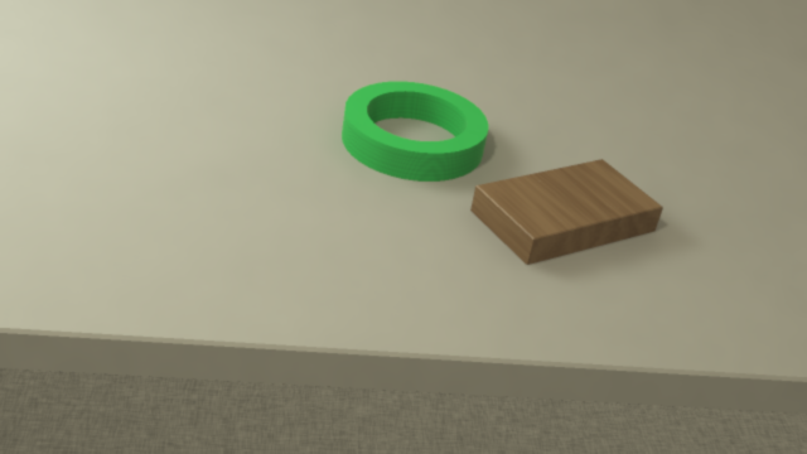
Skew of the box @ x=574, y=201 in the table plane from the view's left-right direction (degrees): 31°
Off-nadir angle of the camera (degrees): 56°
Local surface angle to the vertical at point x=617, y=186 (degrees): 90°
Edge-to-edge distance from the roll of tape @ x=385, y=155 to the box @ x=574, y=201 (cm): 4.0 centimeters
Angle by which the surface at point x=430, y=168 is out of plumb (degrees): 0°
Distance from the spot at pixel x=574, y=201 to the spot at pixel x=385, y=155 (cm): 13.7 centimeters
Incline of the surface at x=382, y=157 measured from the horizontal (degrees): 90°
